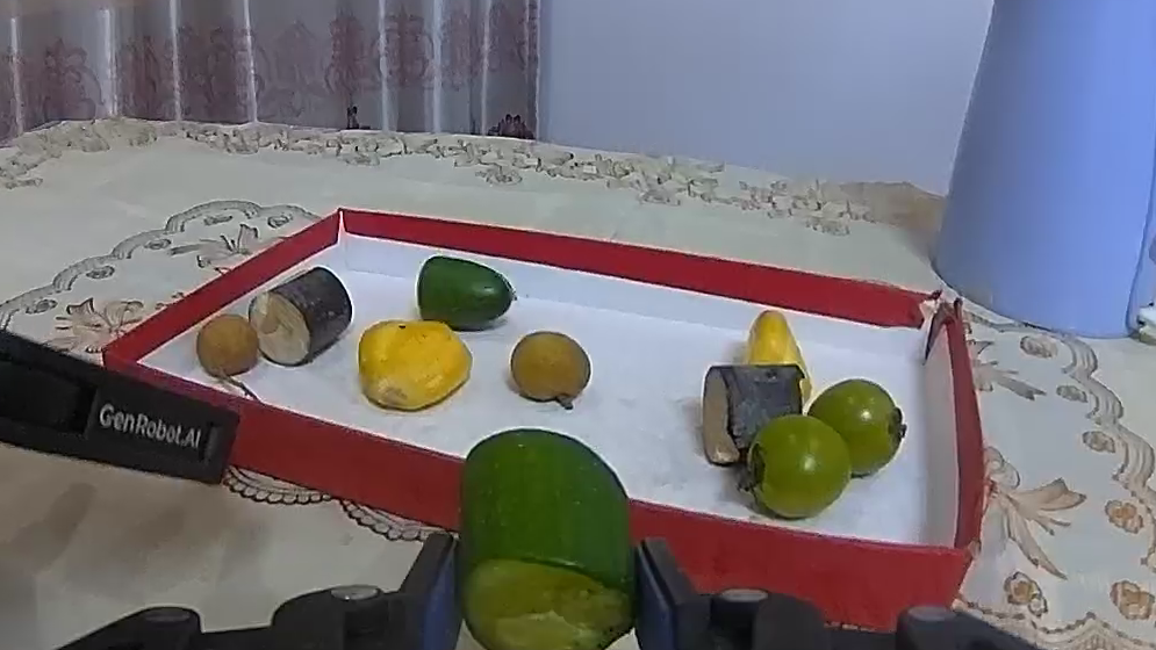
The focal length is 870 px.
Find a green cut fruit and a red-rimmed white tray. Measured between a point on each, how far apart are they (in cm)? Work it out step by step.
Green cut fruit: pixel (459, 293), depth ~ 38.5 cm
Red-rimmed white tray: pixel (646, 313), depth ~ 42.1 cm
Offset across the image ~ 8.8 cm
Depth offset = 42.1 - 38.5 = 3.6 cm
Distance = sqrt(offset across the image**2 + depth offset**2) = sqrt(8.8**2 + 3.6**2) = 9.5 cm
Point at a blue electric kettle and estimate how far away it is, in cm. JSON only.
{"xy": [1060, 224], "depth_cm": 42.9}
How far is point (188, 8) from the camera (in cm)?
106.0
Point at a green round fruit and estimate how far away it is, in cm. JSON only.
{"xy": [853, 407], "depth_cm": 29.6}
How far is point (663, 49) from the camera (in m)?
1.321
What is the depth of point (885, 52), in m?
1.128
